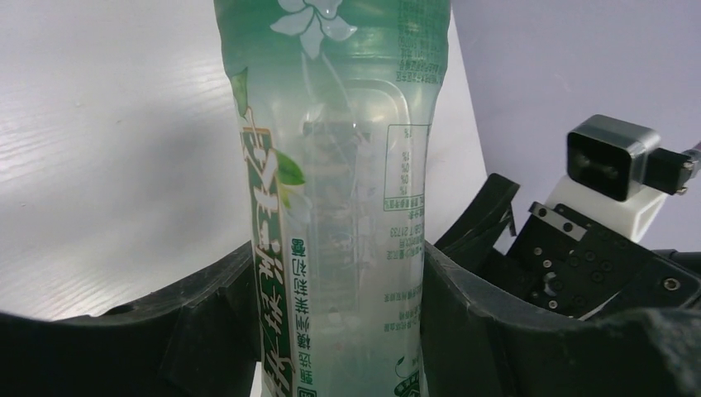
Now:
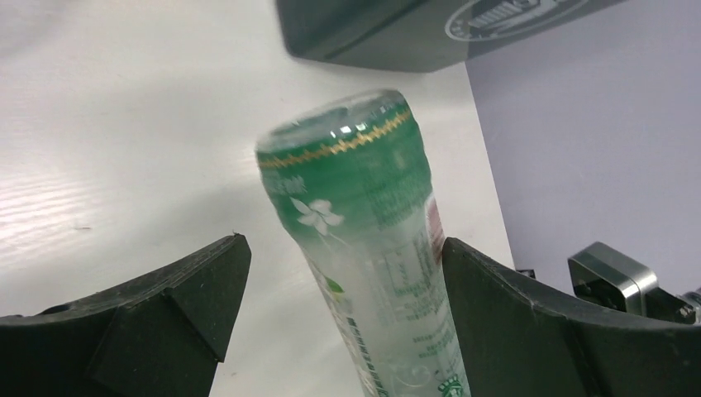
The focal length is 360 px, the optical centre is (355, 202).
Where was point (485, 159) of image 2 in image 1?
[461, 70]
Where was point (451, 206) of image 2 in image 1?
hidden
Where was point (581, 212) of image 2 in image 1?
[563, 129]
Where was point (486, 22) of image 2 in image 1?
out of view
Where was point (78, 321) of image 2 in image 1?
on the gripper
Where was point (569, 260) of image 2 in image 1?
moved
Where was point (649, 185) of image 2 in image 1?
[640, 95]
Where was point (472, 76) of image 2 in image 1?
out of view
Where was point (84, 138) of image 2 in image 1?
out of view
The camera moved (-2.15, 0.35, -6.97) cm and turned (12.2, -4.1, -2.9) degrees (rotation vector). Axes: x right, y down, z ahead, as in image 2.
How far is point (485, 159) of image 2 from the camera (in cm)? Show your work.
Match in image 1: (461, 70)
Lens distortion: small
Corrected for the turn = (461, 70) rotated by (-12.2, 4.1, 2.9) degrees = (488, 156)
Parallax in x = 488 - 485 = 3 px, too small to triangulate
Estimated depth ≈ 64.5 cm
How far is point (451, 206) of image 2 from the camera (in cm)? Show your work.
Match in image 1: hidden, so can't triangulate
Estimated depth ≈ 56.2 cm
